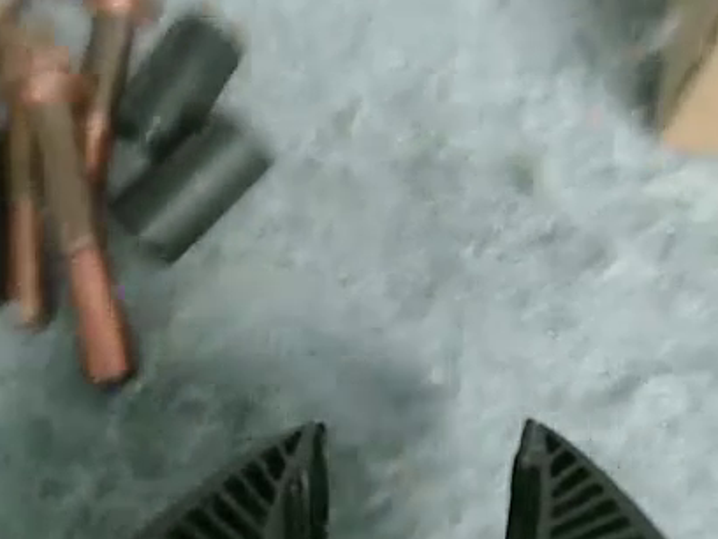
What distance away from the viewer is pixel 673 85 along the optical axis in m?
0.171

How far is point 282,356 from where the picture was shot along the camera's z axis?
16.3 cm

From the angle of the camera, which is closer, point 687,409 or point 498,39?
point 687,409

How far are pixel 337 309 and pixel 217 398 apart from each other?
3.0 centimetres

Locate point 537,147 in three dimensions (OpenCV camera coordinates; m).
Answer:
(0.041, -0.028, 0.182)

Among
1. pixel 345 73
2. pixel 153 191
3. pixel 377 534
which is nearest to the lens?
pixel 377 534

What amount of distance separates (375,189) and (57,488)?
8.9cm

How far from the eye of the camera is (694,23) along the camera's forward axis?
0.535ft

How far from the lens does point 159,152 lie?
7.17 inches

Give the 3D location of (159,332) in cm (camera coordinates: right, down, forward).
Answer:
(-4.1, 1.3, 16.5)

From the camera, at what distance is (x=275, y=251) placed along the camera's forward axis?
17.2cm

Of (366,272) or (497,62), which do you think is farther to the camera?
(497,62)

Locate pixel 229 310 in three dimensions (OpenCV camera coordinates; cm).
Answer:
(-2.7, 0.9, 16.7)

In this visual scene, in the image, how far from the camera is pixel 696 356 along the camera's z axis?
0.160 metres

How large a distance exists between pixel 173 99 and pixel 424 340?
78mm

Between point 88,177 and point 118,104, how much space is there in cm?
2.1

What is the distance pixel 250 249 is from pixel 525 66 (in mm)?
80

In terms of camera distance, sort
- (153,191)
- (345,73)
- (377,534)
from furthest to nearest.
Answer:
(345,73) > (153,191) > (377,534)

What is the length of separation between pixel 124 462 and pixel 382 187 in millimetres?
79

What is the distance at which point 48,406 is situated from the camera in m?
0.160

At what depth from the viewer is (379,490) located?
151mm

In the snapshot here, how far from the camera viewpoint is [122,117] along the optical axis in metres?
0.182

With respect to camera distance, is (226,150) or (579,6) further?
(579,6)
